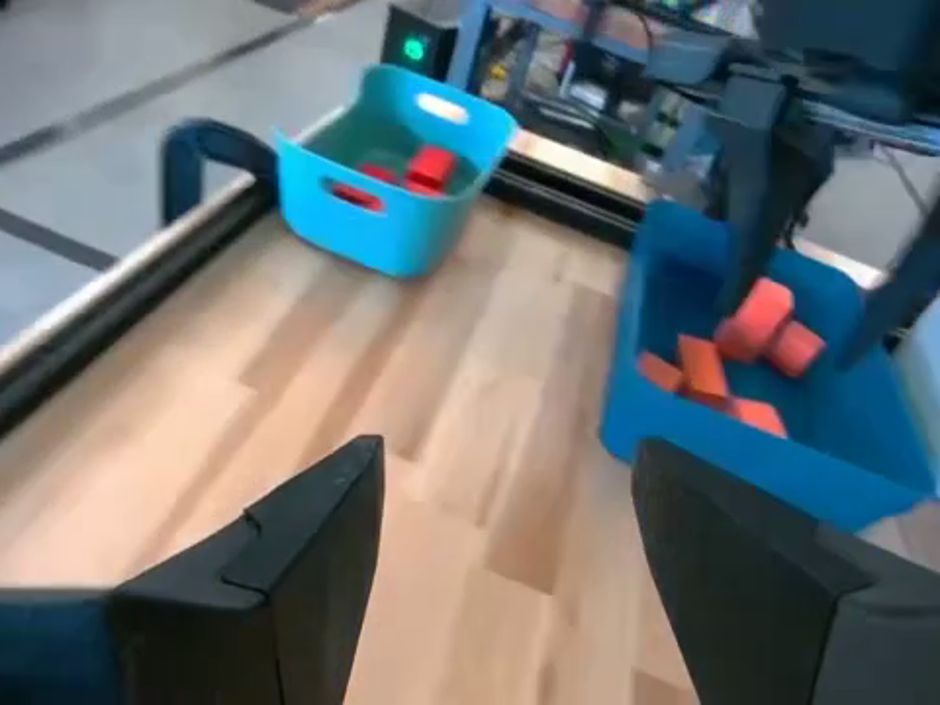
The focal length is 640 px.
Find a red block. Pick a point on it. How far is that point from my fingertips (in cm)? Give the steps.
Where the fingertips would meet: at (521, 469), depth ≈ 11.0 cm
Red block: at (796, 351), depth ≈ 50.5 cm
Ahead = object depth − fingertip depth = 50.5 − 11.0 = 39.5 cm
Right of the fingertips ≈ 25.7 cm
Down from the fingertips ≈ -2.5 cm
Straight-line distance = √(ahead² + right² + down²) = √(39.5² + 25.7² + (-2.5)²) = 47.2 cm
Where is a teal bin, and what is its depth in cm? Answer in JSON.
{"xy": [412, 110], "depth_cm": 58.6}
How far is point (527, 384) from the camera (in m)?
0.43
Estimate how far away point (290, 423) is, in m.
0.35
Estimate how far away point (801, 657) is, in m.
0.06
